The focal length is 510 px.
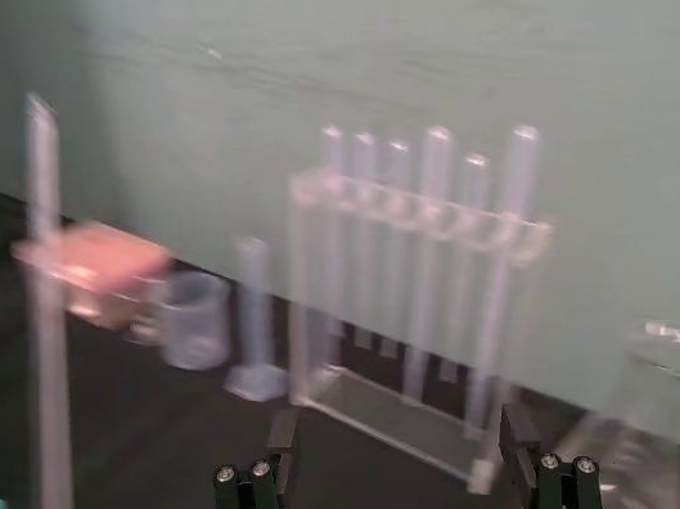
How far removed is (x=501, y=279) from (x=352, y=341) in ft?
0.73

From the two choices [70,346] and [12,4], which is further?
[12,4]

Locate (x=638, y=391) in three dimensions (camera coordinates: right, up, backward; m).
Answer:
(0.151, -0.069, -0.247)

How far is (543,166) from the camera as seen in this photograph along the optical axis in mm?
588

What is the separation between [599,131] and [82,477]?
57.3cm

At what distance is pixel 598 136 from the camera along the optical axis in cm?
54.1

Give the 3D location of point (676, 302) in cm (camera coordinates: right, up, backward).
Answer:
(38.9, -5.6, -55.9)

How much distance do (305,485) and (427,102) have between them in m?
0.48

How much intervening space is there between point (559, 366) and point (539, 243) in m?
0.48

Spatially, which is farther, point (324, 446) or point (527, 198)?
point (527, 198)

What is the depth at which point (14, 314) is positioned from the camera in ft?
1.69

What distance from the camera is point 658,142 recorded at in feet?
1.67

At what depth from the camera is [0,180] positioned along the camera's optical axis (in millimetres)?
1363

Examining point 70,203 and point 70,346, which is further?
point 70,203

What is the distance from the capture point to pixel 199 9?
0.79 meters

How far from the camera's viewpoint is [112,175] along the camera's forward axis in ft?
3.61

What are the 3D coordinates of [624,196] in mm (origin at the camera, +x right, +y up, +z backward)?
(320, 66, -549)

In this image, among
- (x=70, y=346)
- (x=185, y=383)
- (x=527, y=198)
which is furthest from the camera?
(x=527, y=198)

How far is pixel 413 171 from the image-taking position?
2.301ft

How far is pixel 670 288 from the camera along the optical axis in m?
0.56

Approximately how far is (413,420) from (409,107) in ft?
1.39

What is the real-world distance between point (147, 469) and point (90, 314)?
195 millimetres

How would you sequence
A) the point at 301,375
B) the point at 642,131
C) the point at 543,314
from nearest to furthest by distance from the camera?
the point at 301,375, the point at 642,131, the point at 543,314
